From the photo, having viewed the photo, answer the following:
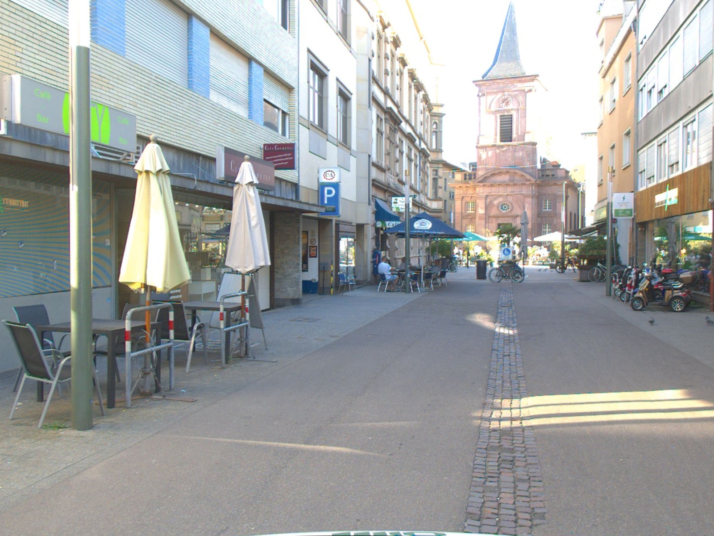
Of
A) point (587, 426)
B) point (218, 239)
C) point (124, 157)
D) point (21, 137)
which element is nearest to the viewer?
point (587, 426)

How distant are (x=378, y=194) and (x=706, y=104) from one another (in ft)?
55.7

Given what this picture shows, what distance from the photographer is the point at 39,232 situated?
30.4 ft

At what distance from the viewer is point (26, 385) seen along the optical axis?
8.30 m

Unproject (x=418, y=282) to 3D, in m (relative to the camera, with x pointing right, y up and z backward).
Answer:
(2.63, -0.60, -30.68)

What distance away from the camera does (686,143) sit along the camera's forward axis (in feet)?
73.9

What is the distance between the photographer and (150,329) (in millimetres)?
7661

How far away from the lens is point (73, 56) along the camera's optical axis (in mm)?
6244

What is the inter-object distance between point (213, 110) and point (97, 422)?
30.2ft

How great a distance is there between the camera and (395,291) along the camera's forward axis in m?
27.9

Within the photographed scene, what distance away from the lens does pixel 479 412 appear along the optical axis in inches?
286

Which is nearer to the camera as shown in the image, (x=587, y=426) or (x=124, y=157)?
(x=587, y=426)

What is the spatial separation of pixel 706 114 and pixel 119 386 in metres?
17.9

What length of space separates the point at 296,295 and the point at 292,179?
3.19 m

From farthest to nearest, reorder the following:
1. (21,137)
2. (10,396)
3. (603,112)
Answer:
(603,112), (21,137), (10,396)

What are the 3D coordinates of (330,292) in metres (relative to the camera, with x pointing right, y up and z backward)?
(-0.96, -0.84, -25.56)

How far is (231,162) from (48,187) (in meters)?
4.53

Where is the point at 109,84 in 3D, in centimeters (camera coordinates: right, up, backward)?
(-370, 261, -1070)

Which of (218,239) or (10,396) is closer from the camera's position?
(10,396)

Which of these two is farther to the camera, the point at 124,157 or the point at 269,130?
the point at 269,130

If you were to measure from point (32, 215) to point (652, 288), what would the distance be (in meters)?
16.4

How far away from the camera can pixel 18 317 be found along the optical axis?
7.87 meters

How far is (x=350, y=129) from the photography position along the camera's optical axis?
93.0 ft
